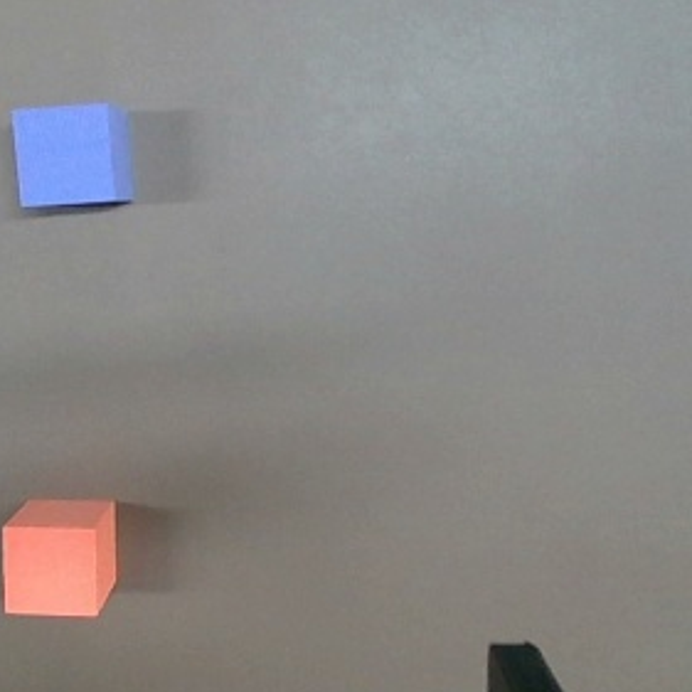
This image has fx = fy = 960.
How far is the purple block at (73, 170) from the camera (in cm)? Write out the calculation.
Real size ≈ 6.1 cm
Opposite edges: (70, 107), (75, 208)
Size in the image = sqrt((75 - 70)^2 + (208 - 107)^2) = 101 px
Depth = focal length * real size / size in the image = 960 * 6.1 / 101 = 58.0 cm
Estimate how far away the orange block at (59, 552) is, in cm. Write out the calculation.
Real size ≈ 7.7 cm
Opposite edges: (59, 501), (59, 616)
Size in the image = 616 - 501 = 115 px
Depth = focal length * real size / size in the image = 960 * 7.7 / 115 = 64.3 cm
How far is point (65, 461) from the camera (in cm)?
67.2
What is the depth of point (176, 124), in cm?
63.5
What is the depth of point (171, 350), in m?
0.657
